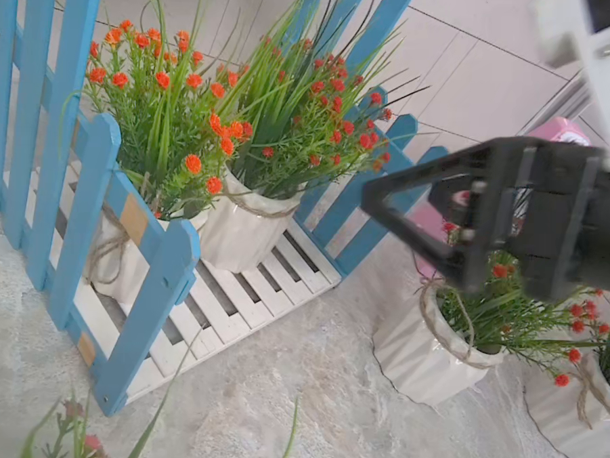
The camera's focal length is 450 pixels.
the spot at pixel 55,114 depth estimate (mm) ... 226
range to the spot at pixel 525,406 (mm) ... 533
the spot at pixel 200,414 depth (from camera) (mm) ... 318
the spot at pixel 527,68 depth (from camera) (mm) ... 731
